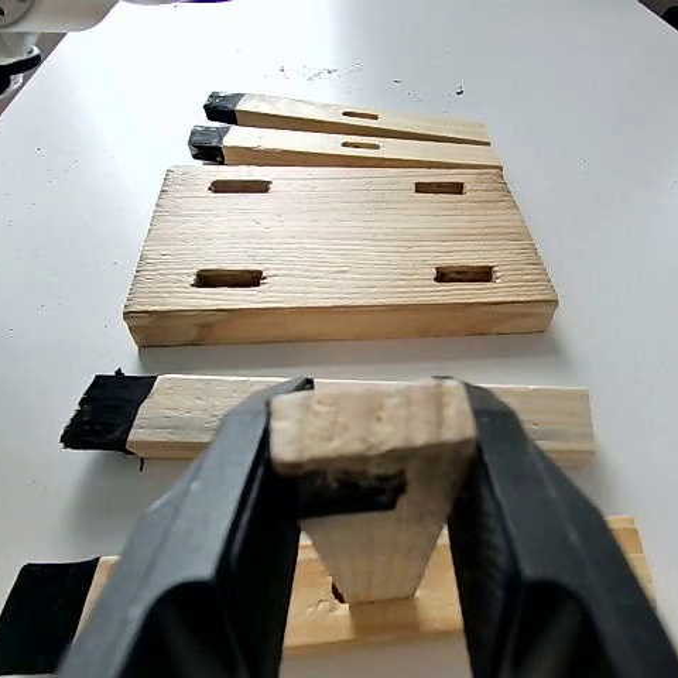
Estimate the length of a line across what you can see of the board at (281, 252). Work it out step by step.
Physical span ≈ 22.7 cm
Opposite edges: (140, 257), (535, 244)
Apparent span = √((535 − 140)² + (257 − 244)²) = 395 px
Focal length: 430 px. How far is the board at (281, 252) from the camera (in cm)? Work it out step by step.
Depth = focal length × physical span ÷ apparent span = 430 × 22.7 ÷ 395 = 24.7 cm
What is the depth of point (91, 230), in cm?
27.6
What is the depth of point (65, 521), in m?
0.170
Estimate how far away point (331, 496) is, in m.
0.071
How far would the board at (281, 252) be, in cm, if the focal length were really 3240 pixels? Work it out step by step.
Depth = focal length × physical span ÷ apparent span = 3240 × 22.7 ÷ 395 = 186.2 cm
